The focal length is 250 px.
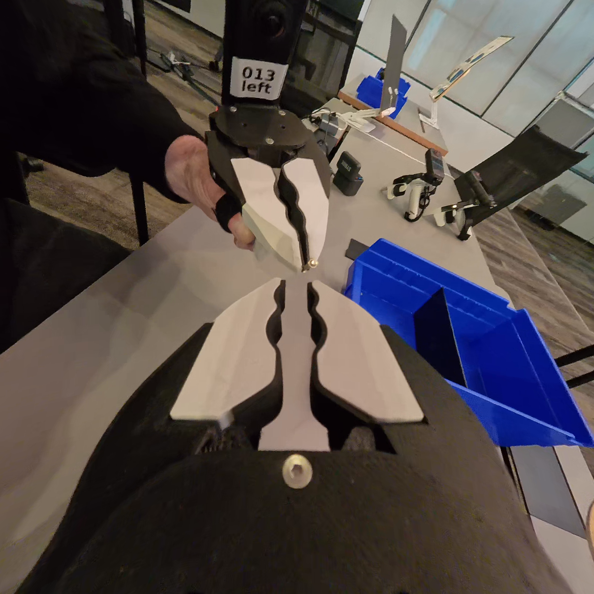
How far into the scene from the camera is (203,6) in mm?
3709

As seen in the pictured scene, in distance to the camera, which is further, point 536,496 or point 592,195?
point 592,195

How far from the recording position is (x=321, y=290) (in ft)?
0.383

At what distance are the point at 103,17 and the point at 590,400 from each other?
137.71 inches

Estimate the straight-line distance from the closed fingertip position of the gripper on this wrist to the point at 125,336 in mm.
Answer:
230

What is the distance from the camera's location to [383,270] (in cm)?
42.4

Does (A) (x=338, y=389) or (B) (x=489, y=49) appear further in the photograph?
(B) (x=489, y=49)

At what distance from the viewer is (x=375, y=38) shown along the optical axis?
11.865 ft

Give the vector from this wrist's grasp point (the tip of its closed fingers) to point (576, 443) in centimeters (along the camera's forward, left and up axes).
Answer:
(13.5, -31.5, -17.2)

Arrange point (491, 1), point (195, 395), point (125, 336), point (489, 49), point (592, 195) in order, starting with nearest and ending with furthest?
point (195, 395), point (125, 336), point (489, 49), point (491, 1), point (592, 195)

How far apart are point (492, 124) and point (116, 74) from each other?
17.999ft

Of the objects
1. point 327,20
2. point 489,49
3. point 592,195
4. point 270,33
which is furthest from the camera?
point 592,195

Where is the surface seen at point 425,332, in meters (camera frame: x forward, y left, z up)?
(0.408, -0.211, -0.057)

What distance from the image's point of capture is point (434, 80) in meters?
3.759

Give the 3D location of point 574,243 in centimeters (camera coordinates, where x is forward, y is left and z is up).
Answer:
(425.2, -473.3, 91.6)

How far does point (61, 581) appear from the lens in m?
0.038

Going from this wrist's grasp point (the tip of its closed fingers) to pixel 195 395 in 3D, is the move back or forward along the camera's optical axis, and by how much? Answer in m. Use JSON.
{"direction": "back", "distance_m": 0.076}

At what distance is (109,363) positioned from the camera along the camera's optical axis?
250 mm

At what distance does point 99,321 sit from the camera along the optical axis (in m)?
0.270

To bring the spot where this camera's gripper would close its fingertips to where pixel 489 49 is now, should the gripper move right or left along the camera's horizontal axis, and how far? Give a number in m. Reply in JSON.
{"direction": "right", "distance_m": 1.237}

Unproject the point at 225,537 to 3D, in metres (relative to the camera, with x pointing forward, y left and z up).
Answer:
(0.042, 0.012, -0.040)

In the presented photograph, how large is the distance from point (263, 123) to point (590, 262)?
5.924 m

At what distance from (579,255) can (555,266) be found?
131.8cm

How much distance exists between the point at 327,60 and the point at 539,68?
12.816 feet

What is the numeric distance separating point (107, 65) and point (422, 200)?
804 mm

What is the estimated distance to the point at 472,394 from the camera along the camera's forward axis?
0.257 m
